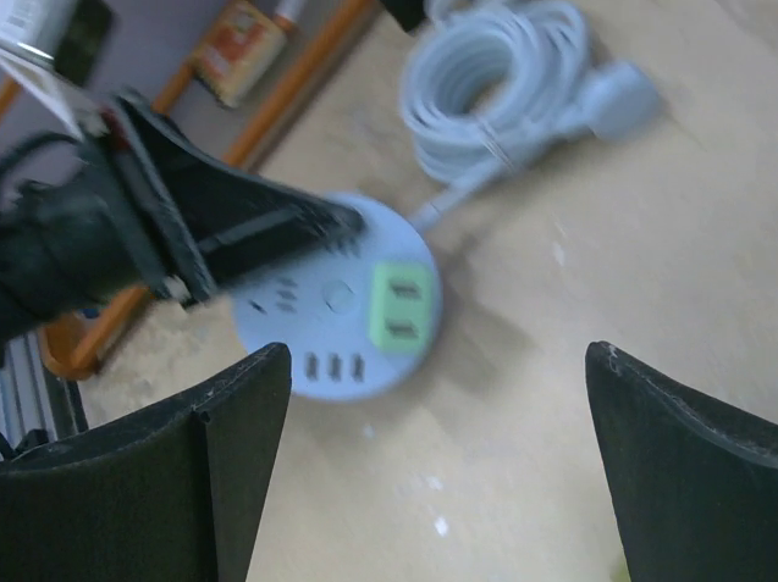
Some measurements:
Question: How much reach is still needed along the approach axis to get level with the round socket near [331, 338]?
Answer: About 72 mm.

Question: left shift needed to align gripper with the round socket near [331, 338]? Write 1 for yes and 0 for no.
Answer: 1

